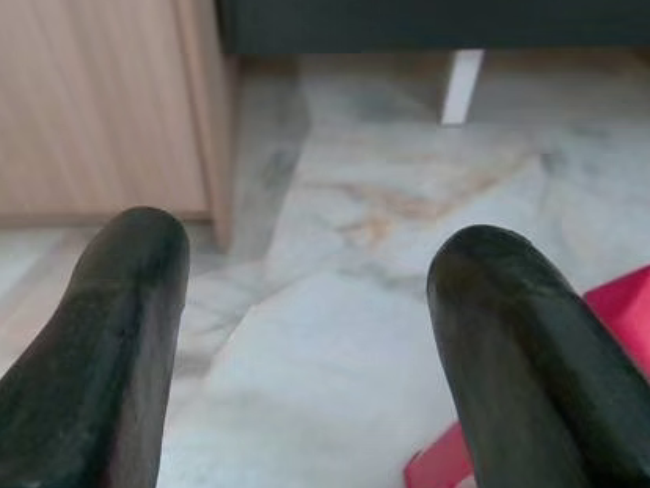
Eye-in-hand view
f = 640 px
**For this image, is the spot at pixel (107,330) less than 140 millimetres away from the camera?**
Yep

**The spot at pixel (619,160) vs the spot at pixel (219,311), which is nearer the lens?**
spot at pixel (219,311)

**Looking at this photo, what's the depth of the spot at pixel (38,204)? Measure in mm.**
823

